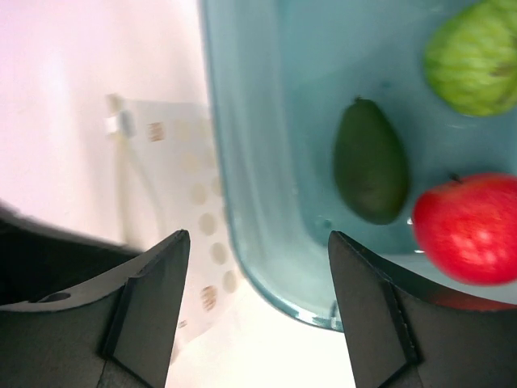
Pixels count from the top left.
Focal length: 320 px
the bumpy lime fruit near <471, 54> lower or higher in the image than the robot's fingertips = higher
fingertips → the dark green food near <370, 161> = 12.7 cm
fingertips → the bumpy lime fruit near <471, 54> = 17.0 cm
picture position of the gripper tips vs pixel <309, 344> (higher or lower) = higher
